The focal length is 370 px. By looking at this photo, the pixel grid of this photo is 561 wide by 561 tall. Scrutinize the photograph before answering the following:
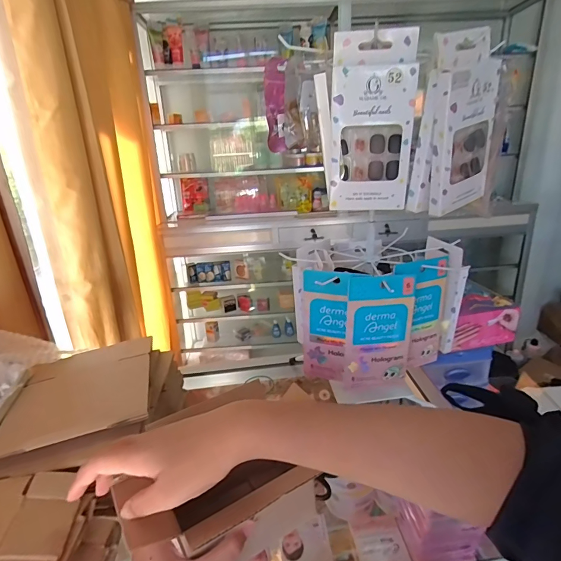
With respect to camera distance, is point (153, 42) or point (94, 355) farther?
point (153, 42)

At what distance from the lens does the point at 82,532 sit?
0.332 m

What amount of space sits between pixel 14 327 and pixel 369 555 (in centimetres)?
77.3

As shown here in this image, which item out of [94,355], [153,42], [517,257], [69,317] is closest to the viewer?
[94,355]

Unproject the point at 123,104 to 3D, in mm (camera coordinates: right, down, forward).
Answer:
(-561, -631, 1320)

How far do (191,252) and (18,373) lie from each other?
1.463 m

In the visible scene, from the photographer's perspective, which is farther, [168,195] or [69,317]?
[168,195]

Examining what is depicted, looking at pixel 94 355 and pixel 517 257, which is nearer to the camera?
pixel 94 355

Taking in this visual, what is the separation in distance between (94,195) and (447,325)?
101.6cm

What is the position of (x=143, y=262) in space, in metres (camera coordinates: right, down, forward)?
(-0.557, -0.071, 1.498)

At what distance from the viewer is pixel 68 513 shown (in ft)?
1.133

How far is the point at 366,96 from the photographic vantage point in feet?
1.002

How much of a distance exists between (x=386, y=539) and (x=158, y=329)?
126.8 cm

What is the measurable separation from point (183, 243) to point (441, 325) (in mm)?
1576

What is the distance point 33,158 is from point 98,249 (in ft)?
0.935

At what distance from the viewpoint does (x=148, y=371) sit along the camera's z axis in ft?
1.554

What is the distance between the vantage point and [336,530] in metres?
0.643

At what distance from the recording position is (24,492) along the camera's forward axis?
13.38 inches

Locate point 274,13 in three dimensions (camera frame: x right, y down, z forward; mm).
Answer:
(-29, -1259, 1741)

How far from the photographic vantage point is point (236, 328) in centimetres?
203.5

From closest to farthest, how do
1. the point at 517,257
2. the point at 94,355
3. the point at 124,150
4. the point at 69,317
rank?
the point at 94,355 < the point at 69,317 < the point at 124,150 < the point at 517,257

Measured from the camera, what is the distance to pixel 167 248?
184.7 centimetres

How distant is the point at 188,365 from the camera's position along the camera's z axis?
2.047 m
